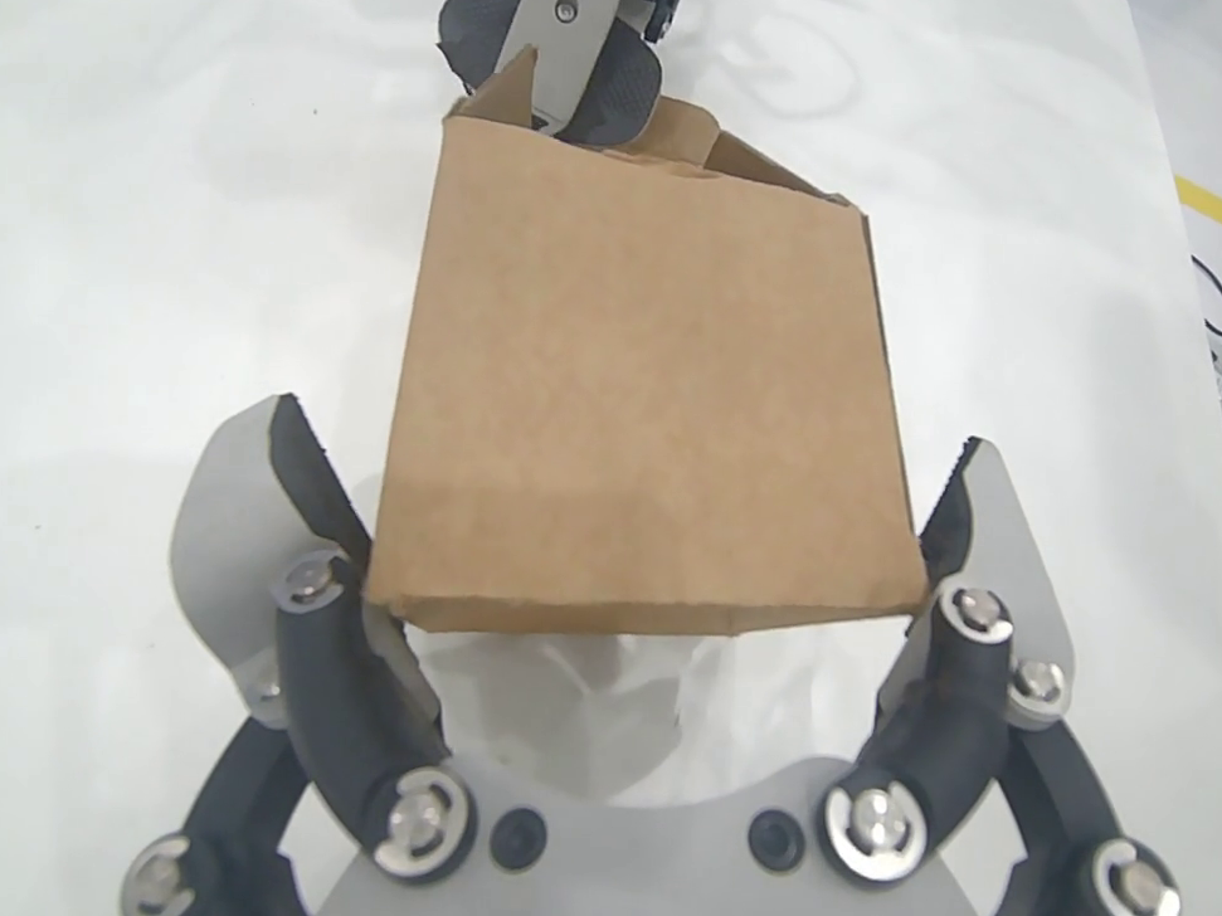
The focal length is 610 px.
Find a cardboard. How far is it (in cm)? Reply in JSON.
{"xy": [644, 425], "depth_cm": 9.2}
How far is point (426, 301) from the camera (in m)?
0.093
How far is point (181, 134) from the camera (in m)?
0.172
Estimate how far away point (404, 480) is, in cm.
8.2
